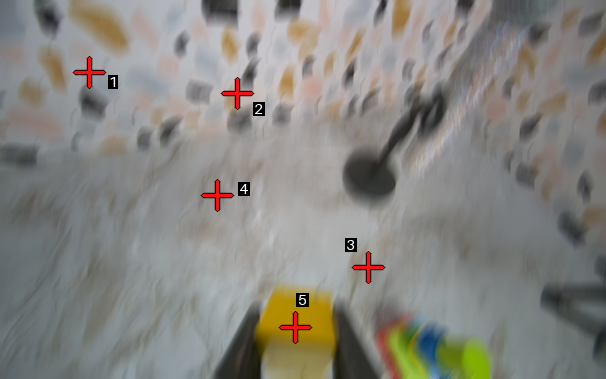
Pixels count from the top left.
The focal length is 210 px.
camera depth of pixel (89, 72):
12.7 inches.
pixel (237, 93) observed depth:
17.3 inches.
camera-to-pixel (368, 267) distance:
15.0 inches.
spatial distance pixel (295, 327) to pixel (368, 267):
13.1 inches.
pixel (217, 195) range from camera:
15.8 inches.
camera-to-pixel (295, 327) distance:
3.1 inches.
